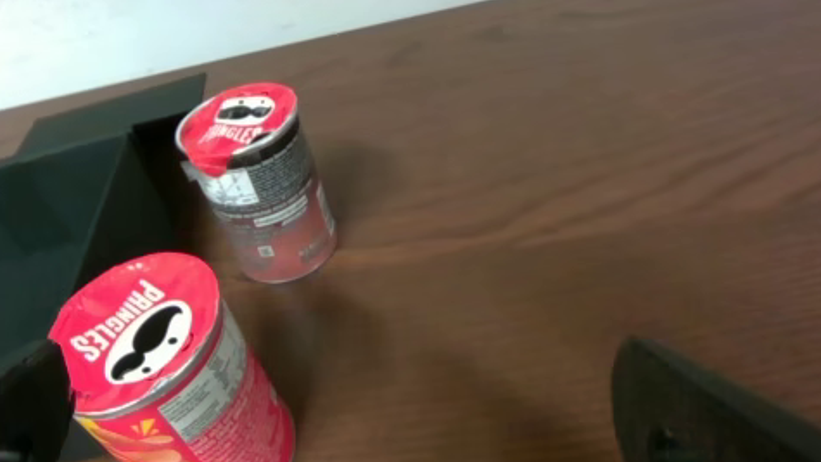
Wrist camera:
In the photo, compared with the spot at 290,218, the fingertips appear lower.
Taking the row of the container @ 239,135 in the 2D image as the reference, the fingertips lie below it.
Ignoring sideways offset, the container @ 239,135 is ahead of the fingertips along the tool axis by 20.1 cm.
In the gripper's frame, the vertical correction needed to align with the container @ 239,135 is 3.0 cm down.
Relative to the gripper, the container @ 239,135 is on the left.
